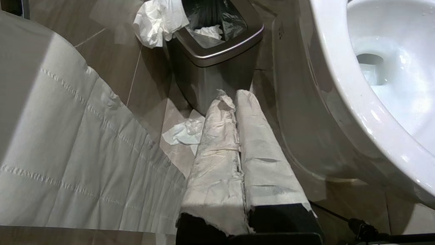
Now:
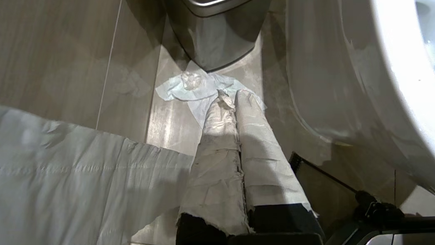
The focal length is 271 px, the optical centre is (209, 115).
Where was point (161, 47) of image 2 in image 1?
[168, 99]
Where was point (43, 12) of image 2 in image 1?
[90, 56]
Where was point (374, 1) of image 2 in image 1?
[324, 45]
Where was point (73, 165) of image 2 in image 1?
[118, 131]
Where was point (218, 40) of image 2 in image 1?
[216, 89]
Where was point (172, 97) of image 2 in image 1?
[176, 141]
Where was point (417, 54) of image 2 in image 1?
[359, 78]
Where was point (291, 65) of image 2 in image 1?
[281, 111]
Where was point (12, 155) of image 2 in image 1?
[96, 104]
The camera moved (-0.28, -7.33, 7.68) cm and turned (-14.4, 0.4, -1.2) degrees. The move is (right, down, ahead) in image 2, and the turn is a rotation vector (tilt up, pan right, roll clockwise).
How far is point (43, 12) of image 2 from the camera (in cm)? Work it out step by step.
Same point in image 1: (90, 56)
Lens distortion: small
With the camera's turn undone = (90, 56) rotated by (14.4, -0.4, 1.2) degrees = (78, -24)
Shift in y = -24 - 12 = -36 px
Pixels from centre = -24 - 115 = -139 px
Depth = (focal length * move down - pixels from centre * move ahead) / shift = (271 * (-7.33) - (-139) * 7.68) / (-36) = (-1986.43 - (-1067.52)) / (-36) = -918.91 / (-36) = 25.5 cm
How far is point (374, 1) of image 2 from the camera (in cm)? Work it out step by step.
Same point in image 1: (324, 45)
Lens distortion: small
With the camera's turn undone = (324, 45) rotated by (14.4, -0.4, 1.2) degrees = (336, -31)
Shift in x = 336 - 374 = -38 px
Pixels from centre = 336 - 209 = 127 px
Depth = (focal length * move right - pixels from centre * move ahead) / shift = (271 * (-0.28) - 127 * 7.68) / (-38) = (-75.88 - 975.36) / (-38) = -1051.24 / (-38) = 27.7 cm
